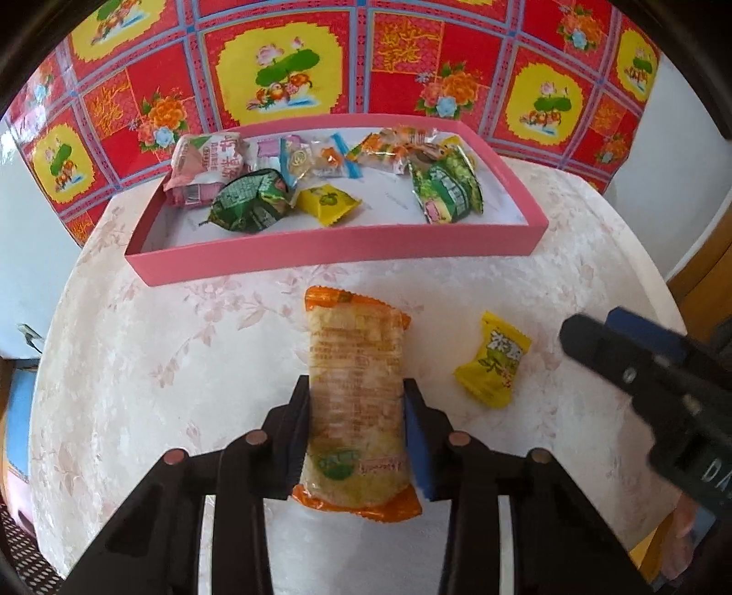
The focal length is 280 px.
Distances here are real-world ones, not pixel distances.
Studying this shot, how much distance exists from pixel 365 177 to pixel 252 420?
19.5 centimetres

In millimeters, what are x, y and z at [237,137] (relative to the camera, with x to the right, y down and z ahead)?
(-99, -149, 190)

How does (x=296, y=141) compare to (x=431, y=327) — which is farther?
(x=296, y=141)

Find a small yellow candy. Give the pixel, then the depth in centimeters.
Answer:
[494,362], 11.8 centimeters

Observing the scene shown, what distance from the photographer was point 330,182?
0.208m

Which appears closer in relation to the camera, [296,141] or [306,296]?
[306,296]

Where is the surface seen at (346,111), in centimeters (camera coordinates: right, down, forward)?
(-0.8, -19.8, 22.6)

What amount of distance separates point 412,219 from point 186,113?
0.244 m

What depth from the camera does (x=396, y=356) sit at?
11.8 centimetres

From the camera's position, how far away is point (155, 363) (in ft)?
0.427

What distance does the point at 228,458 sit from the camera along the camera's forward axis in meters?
0.065

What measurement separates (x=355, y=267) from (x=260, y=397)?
3.58 inches

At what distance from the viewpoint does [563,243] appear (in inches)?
7.44

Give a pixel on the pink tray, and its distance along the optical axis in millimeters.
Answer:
(330, 256), 159 millimeters

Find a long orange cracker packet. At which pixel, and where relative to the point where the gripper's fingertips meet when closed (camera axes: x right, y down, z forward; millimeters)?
(355, 366), offset (1, -13, -18)

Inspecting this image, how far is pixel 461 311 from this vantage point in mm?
152

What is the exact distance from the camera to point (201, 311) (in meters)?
0.149

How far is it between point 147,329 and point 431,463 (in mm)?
172

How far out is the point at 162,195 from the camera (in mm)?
170

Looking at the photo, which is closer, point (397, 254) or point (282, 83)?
point (397, 254)
